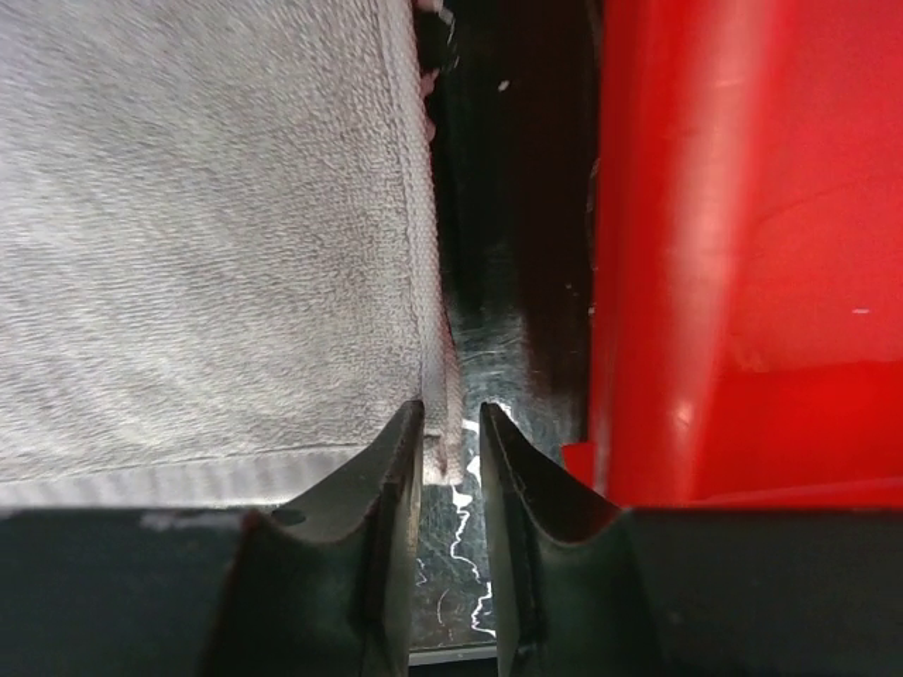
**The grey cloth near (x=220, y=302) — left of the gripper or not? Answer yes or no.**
Yes

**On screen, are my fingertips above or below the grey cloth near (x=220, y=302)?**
The fingertips appear below the grey cloth near (x=220, y=302) in the image.

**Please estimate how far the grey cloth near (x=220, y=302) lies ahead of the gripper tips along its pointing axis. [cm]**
In the pointing direction, the distance still to close between the jaws and the grey cloth near (x=220, y=302) is 2.1cm.

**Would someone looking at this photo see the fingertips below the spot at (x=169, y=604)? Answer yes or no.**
No.

